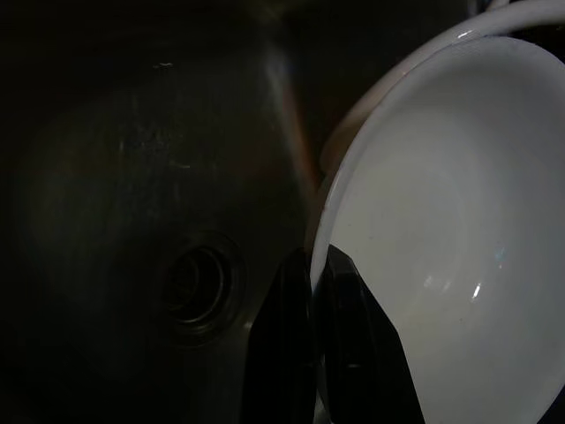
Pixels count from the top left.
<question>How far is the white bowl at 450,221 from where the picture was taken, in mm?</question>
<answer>150 mm.</answer>
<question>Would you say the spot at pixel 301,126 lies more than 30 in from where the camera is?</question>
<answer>No.</answer>
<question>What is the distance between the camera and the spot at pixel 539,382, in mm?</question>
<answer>141 mm.</answer>
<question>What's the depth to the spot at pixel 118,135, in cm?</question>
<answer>27.7 cm.</answer>
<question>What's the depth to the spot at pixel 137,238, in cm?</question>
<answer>29.4 cm.</answer>
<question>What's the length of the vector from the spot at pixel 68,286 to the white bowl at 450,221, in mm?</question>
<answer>260 mm.</answer>
